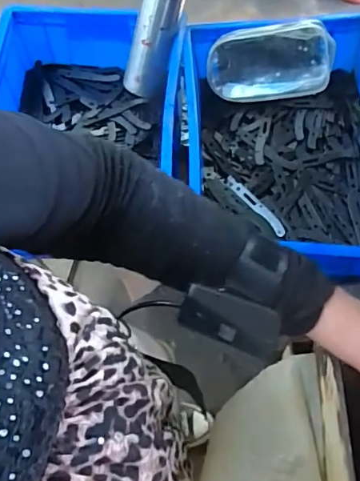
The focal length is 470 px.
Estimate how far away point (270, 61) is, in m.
0.75
